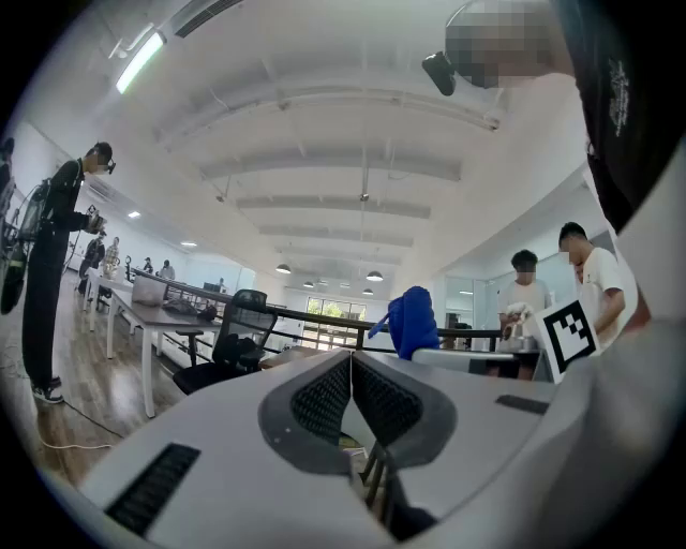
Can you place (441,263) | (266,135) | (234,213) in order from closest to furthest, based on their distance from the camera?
(266,135) → (441,263) → (234,213)

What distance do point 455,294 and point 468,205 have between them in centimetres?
257.5

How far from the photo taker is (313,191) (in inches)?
137.47

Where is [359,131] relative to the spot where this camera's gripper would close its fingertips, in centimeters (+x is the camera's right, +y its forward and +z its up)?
(18.6, 185.9, 219.6)

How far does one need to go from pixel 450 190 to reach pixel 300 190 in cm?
322.8

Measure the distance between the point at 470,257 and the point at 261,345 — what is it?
3182 mm

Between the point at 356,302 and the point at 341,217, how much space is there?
322.2cm

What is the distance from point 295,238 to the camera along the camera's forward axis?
5.418m

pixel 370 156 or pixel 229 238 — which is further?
pixel 229 238

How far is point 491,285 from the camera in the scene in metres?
3.419

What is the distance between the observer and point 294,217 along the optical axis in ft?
14.715

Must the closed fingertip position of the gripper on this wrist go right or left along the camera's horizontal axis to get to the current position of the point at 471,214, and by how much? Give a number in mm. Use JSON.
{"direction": "right", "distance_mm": 1882}

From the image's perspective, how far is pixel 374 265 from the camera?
6.184 metres

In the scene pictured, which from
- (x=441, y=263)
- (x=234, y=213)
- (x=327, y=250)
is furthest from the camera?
(x=327, y=250)

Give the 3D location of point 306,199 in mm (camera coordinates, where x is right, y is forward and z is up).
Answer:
(-1035, 3852, 1879)

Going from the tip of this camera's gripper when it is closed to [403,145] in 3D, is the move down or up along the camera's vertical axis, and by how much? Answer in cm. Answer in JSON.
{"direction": "up", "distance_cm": 206.9}

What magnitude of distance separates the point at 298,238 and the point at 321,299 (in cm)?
244.2

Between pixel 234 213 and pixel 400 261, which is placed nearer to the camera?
pixel 234 213

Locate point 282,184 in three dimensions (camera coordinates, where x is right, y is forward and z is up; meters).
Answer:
(-1.479, 3.318, 2.046)

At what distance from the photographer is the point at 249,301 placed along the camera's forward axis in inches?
49.98

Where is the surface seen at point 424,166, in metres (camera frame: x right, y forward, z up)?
(1.347, 2.334, 1.844)

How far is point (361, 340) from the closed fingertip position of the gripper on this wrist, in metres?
1.338

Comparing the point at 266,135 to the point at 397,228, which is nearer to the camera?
the point at 266,135

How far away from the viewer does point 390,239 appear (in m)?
4.882

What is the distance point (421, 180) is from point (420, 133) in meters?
0.992

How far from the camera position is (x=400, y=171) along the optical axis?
241.4 cm

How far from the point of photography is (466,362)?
119 millimetres
